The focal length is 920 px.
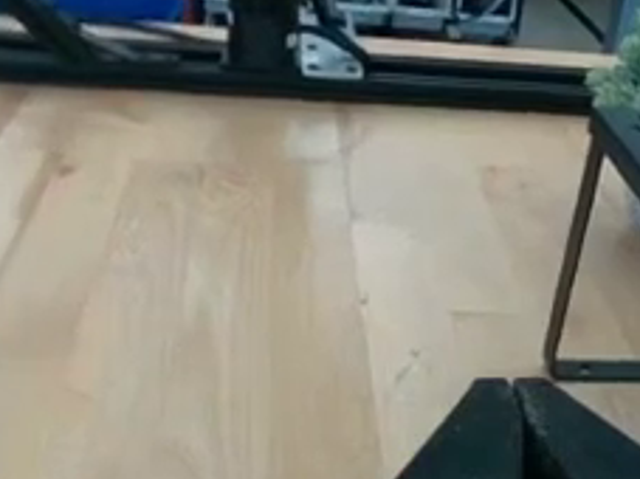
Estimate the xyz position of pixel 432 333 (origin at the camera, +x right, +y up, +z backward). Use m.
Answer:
(0.060, -0.049, -0.467)

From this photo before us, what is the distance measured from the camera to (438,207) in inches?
23.47

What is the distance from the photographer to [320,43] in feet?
2.60

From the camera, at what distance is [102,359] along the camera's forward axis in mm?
436

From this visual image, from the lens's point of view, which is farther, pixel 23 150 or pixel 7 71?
pixel 7 71

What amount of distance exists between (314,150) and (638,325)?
0.28 m

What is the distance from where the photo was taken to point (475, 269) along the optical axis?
0.53 meters

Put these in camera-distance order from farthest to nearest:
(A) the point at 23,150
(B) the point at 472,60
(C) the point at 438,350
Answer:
(B) the point at 472,60, (A) the point at 23,150, (C) the point at 438,350

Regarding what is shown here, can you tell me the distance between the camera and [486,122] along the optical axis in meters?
0.73

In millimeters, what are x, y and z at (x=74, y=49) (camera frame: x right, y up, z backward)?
(-188, 148, -737)

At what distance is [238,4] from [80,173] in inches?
8.16

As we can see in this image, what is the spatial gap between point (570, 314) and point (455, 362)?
0.282 feet

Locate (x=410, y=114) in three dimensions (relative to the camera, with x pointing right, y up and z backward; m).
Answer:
(0.076, 0.102, -0.742)

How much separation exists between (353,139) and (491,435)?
610 mm

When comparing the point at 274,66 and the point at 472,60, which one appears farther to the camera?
the point at 472,60

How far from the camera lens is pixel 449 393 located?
0.42 metres

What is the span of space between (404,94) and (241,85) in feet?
0.44

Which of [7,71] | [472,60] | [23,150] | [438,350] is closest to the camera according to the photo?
[438,350]

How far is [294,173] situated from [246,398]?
24.6cm

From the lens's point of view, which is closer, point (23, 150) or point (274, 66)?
point (23, 150)

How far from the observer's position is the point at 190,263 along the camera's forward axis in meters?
0.52

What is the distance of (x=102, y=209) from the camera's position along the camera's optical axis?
1.854ft

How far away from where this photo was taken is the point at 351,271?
51.8cm
